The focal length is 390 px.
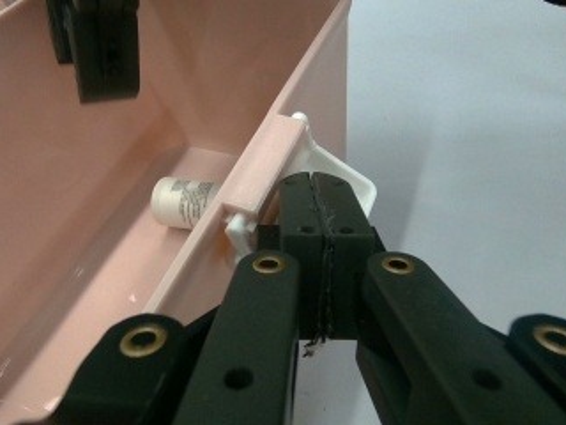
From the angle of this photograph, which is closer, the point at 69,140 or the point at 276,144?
the point at 276,144

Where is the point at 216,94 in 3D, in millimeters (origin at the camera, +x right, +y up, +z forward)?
(-43, 76, 247)

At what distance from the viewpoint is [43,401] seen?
0.635 ft

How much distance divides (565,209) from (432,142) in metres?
0.089

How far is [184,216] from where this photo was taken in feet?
0.747

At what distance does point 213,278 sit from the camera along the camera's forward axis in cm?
9.5

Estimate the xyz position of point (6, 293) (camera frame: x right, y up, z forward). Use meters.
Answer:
(-0.151, -0.044, 0.210)

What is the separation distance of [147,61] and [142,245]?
0.116 m

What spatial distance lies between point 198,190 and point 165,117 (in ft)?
0.262

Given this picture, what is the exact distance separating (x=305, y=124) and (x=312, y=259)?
0.041 metres

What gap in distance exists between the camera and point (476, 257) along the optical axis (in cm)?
20.9

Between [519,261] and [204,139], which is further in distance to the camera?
[204,139]

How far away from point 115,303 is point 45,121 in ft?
0.358

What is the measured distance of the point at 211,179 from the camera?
26.8 cm

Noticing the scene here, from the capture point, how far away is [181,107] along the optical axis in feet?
0.872

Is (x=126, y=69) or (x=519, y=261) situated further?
(x=519, y=261)

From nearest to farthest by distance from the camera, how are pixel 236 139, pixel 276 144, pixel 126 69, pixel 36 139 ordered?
pixel 276 144 < pixel 126 69 < pixel 36 139 < pixel 236 139

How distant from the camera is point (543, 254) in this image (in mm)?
205

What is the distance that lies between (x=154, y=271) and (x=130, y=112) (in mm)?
111

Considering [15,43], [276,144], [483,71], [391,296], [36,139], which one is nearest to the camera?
[391,296]

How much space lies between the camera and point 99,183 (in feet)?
0.835

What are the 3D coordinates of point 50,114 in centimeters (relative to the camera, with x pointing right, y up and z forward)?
(-12.9, 5.5, 21.4)

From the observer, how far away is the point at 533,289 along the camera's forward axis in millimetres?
194
